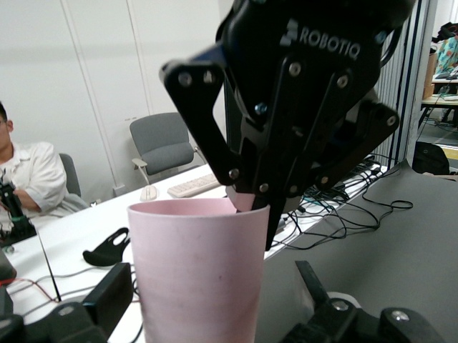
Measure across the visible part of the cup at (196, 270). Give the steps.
Actual span: about 5.9 cm
Opposite edges: (135, 270), (262, 270)
Apparent span = 262 - 135 = 127 px
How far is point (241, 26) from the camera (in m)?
0.12
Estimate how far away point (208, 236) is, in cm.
11.1
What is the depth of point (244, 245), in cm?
11.9
